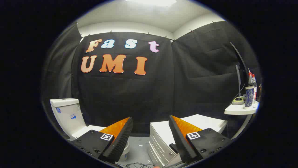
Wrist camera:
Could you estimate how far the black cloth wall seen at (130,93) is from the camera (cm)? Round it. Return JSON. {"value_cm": 113}
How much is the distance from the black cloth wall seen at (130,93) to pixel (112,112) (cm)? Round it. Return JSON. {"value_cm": 45}
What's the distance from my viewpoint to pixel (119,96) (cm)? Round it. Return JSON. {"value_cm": 108}
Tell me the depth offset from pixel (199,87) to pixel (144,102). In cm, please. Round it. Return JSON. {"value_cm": 23}
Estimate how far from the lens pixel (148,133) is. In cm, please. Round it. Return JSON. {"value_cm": 109}
